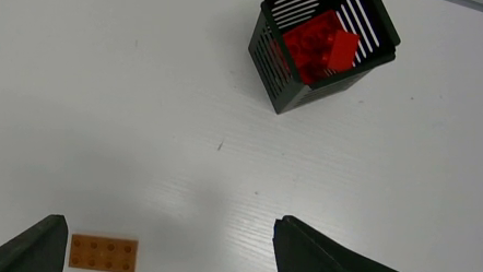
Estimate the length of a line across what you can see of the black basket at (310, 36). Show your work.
Actual size: about 12.1 cm
Endpoints: (255, 62), (382, 5)
Apparent size = sqrt((382 - 255)^2 + (62 - 5)^2) = 139 px
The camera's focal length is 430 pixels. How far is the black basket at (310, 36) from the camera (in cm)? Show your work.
Depth = focal length * actual size / apparent size = 430 * 12.1 / 139 = 37.4 cm
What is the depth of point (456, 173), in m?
0.41
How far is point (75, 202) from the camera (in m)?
0.42
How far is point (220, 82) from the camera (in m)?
0.43
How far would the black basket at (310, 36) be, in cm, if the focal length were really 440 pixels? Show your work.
Depth = focal length * actual size / apparent size = 440 * 12.1 / 139 = 38.3 cm
